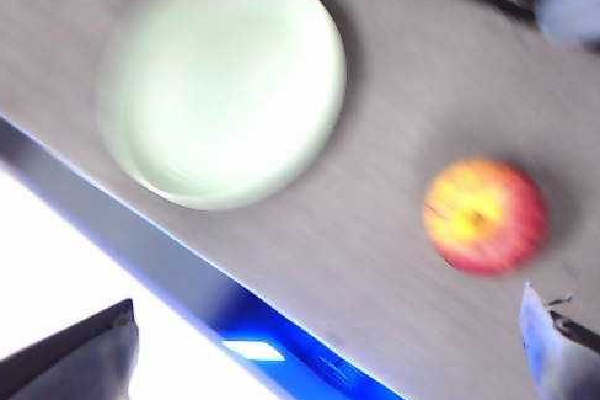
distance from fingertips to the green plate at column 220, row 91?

0.355 m

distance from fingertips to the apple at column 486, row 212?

0.206 m

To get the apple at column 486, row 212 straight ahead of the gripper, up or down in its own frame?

down

